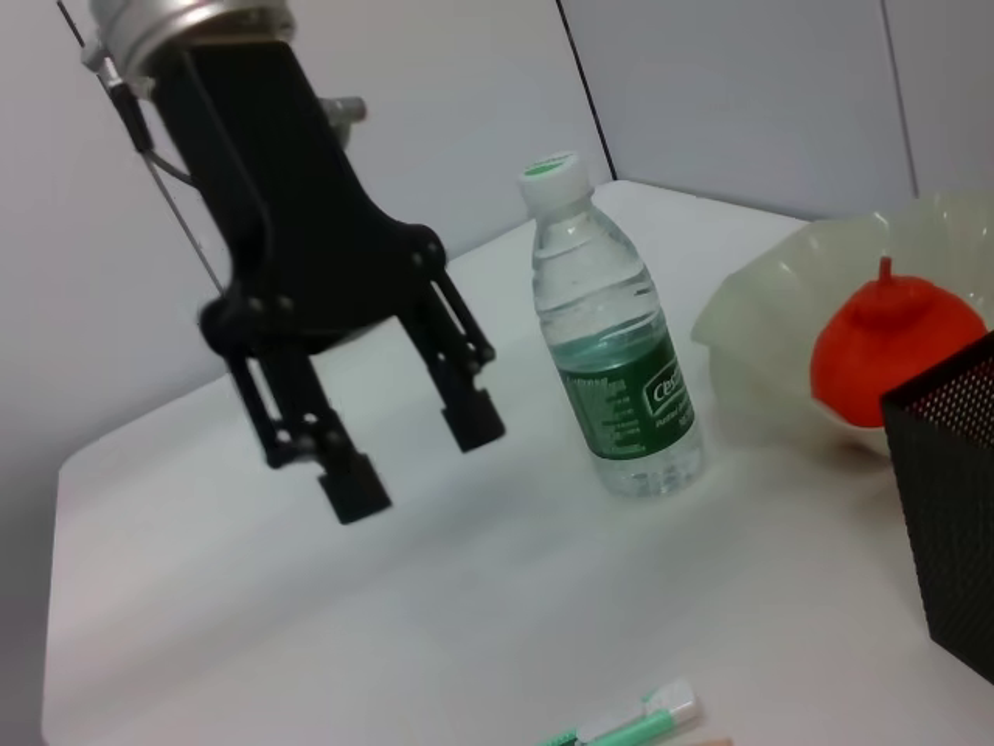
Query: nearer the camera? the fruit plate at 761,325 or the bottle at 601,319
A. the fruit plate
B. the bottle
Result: B.
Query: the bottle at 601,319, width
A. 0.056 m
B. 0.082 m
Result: A.
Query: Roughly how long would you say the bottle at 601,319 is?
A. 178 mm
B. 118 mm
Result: A.
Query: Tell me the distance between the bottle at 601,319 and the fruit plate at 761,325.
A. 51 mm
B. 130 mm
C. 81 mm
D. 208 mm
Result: B.
